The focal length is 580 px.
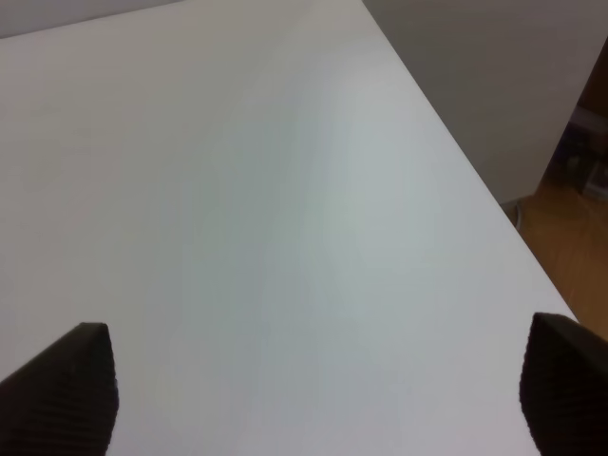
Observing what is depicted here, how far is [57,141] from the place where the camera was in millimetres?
487

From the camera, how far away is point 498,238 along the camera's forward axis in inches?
16.88

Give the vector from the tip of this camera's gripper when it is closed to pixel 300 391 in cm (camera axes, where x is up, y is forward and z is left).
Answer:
(-6.9, 23.0, 0.6)

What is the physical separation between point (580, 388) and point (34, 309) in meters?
0.362

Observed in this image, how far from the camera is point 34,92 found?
52.8 centimetres

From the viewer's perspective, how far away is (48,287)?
1.293 feet

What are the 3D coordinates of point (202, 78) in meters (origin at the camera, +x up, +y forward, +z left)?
(0.142, 0.548, 0.097)

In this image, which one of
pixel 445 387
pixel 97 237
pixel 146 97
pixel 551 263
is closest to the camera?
pixel 445 387

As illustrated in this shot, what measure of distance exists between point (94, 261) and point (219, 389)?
0.441 feet

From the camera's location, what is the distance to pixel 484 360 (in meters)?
0.364

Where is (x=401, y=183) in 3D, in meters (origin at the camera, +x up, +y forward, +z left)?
(0.036, 0.465, -0.077)

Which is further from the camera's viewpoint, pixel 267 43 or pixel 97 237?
pixel 267 43

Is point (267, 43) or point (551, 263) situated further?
point (551, 263)

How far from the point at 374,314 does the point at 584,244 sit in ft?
4.335

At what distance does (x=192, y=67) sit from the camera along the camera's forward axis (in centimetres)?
55.8

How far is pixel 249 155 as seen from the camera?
0.482 m

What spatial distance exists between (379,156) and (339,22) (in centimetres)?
20.7

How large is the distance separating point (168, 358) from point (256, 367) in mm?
55

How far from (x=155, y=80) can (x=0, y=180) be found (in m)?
0.166

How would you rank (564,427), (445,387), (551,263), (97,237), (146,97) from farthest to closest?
(551,263)
(146,97)
(97,237)
(445,387)
(564,427)

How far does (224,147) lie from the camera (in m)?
0.487

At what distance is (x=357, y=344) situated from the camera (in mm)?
371

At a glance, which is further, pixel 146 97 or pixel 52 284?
pixel 146 97

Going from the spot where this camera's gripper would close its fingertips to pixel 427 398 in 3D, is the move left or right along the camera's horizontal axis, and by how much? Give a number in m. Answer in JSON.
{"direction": "right", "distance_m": 0.070}

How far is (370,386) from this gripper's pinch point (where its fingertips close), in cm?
24.5

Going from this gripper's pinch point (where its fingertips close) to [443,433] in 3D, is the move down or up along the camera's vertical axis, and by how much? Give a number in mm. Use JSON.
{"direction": "down", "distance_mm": 88}

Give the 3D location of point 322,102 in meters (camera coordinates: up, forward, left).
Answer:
(0.116, 0.531, -0.015)
